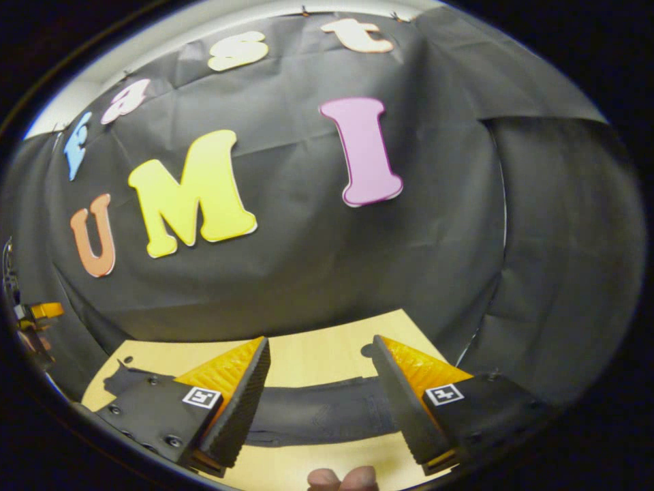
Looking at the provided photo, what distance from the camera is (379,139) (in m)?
0.46

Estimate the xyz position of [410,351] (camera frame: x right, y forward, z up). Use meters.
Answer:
(0.048, 0.104, -0.068)

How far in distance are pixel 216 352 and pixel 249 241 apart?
39.6 cm

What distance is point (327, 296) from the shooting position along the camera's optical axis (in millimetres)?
555

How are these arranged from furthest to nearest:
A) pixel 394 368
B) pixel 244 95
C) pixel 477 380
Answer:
pixel 244 95 > pixel 394 368 > pixel 477 380

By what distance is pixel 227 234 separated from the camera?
46.8 cm

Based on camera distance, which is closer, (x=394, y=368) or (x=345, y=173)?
(x=394, y=368)

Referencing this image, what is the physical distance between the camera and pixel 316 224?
0.49m

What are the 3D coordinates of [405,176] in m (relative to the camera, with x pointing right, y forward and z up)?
(0.194, 0.488, 0.191)

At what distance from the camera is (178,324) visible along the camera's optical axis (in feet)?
1.71

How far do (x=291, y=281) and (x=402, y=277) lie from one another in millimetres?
297

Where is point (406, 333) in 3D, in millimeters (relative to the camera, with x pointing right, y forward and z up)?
(200, 477, -247)

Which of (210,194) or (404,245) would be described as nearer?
(210,194)

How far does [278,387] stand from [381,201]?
536 millimetres

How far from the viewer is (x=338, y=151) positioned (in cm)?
45.6

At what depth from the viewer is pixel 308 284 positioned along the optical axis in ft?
1.75

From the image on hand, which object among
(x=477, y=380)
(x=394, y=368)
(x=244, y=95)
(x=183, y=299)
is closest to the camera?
(x=477, y=380)

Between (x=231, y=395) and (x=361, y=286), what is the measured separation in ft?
1.70

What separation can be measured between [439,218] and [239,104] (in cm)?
61.5

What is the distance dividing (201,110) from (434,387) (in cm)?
68.1

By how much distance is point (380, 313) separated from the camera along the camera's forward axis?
0.60 meters

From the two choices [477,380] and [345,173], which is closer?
[477,380]

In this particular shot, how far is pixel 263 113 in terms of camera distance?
1.372ft
